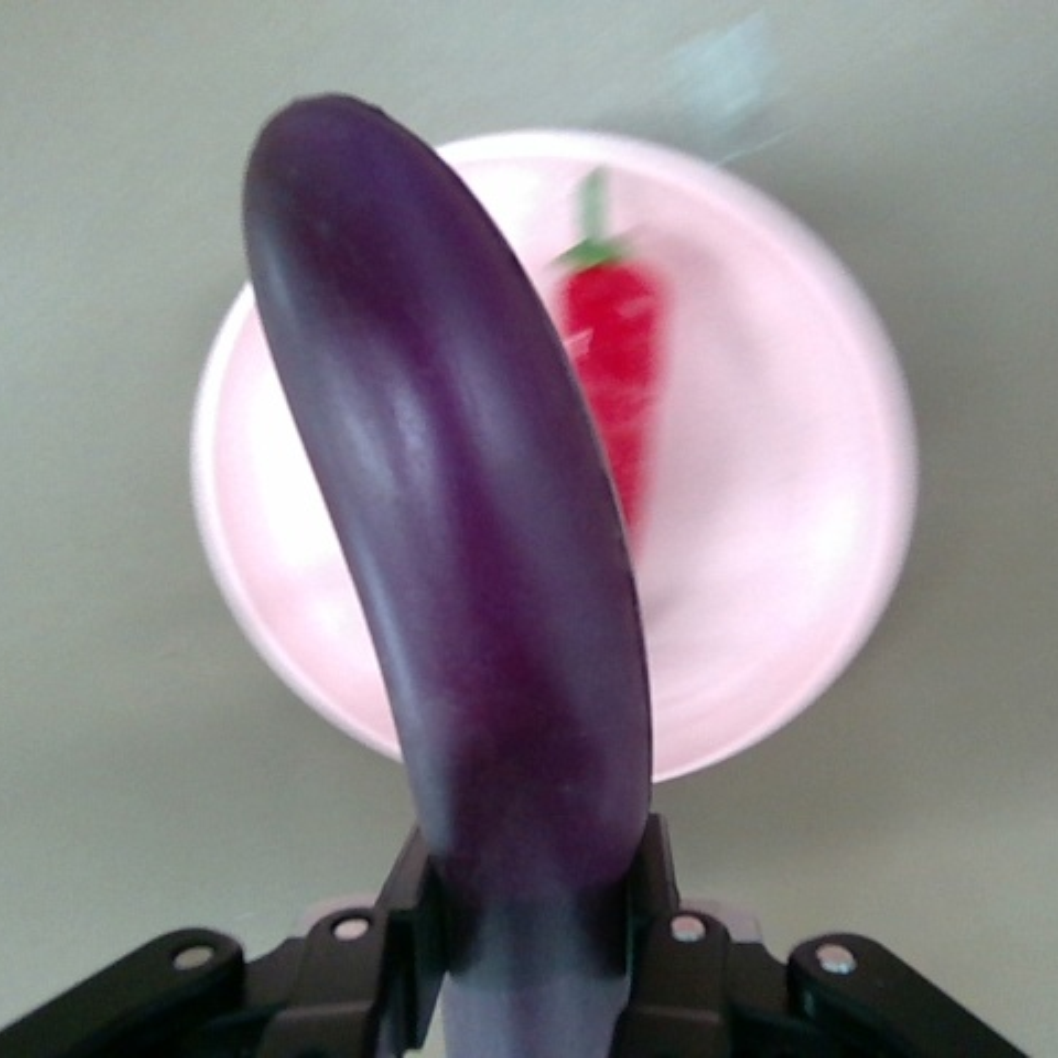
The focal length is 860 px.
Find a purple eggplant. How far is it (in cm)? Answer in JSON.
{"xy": [441, 417], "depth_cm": 9.8}
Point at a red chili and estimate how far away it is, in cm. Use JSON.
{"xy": [613, 298], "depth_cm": 21.4}
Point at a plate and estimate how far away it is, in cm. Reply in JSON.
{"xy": [779, 505], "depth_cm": 25.5}
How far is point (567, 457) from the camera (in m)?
0.108
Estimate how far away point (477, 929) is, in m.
0.127
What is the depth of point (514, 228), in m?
0.221
